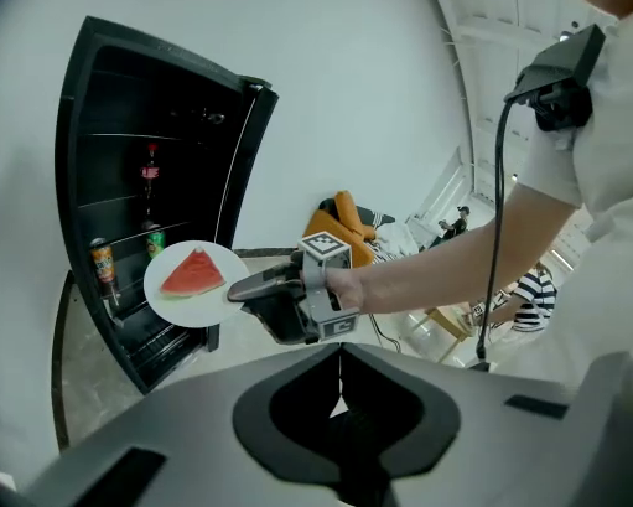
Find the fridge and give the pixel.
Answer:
[145,184]

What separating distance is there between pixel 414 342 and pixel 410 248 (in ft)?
3.542

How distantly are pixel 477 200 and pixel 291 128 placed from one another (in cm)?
477.6

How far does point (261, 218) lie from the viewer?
1.283m

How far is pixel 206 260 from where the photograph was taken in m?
0.266

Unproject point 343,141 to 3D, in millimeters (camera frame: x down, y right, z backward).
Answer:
(-799, 177, -1208)

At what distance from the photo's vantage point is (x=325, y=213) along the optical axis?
1476mm

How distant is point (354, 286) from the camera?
257 millimetres

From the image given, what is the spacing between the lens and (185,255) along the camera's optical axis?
0.260 metres

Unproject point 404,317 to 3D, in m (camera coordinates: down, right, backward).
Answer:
(0.638, 0.846, -1.642)

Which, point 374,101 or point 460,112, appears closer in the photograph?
point 374,101

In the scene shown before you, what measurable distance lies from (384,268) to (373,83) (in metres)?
1.408

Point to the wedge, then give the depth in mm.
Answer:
(192, 274), 244 mm

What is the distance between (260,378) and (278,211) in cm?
132.7

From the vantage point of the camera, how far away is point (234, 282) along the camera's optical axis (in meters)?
0.283

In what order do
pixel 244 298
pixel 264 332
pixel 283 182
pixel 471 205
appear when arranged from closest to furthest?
pixel 244 298, pixel 264 332, pixel 283 182, pixel 471 205

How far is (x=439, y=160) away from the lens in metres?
2.075

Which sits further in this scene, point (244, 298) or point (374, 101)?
point (374, 101)

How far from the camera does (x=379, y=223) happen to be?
2.073 metres
